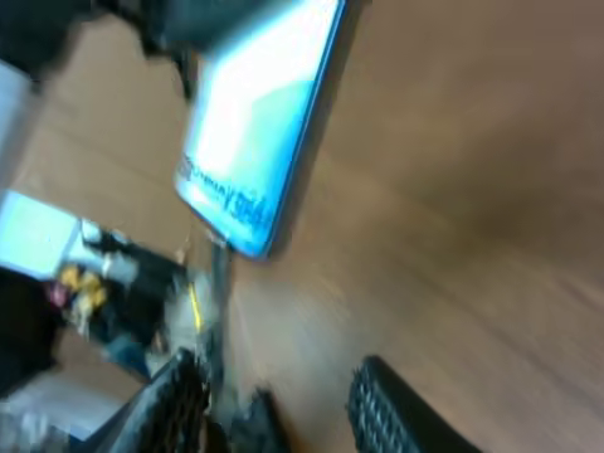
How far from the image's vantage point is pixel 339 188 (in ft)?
2.312

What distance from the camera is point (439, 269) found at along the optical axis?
0.458 m

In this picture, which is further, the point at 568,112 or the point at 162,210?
the point at 162,210

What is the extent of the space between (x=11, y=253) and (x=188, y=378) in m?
3.665

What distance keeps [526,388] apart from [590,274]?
106 mm

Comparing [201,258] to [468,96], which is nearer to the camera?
[468,96]

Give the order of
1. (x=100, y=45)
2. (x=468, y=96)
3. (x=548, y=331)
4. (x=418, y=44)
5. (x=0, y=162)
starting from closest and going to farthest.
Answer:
1. (x=0, y=162)
2. (x=548, y=331)
3. (x=468, y=96)
4. (x=418, y=44)
5. (x=100, y=45)

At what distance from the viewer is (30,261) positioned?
3079mm

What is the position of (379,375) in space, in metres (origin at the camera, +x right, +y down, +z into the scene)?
(0.015, 0.030, 0.081)

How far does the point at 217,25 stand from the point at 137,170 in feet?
2.476

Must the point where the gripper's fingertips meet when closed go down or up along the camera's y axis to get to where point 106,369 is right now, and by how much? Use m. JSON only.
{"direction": "down", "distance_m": 0.092}

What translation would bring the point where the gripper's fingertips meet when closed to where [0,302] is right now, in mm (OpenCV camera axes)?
(-222, 23, 200)

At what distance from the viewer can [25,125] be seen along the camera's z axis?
0.237 m

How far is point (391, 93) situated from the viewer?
68.5 centimetres

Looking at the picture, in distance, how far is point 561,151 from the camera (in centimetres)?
39.6

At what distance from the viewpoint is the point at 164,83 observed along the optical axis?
81.1 centimetres

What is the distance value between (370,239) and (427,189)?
10.5 centimetres

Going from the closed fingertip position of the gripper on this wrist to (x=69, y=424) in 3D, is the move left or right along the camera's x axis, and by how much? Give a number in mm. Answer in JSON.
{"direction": "left", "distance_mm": 195}

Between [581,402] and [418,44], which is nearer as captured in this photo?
[581,402]

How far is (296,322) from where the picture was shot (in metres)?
0.646

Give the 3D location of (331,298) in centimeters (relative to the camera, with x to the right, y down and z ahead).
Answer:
(4.3, 10.6, 59.8)

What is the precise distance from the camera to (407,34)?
0.725 m

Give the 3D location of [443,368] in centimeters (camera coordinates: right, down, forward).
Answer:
(14.0, 14.0, 40.7)

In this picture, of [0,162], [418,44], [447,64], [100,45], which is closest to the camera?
[0,162]

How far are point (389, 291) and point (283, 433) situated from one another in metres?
0.250

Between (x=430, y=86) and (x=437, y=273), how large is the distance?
301 millimetres

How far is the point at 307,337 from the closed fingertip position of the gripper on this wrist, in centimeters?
52.8
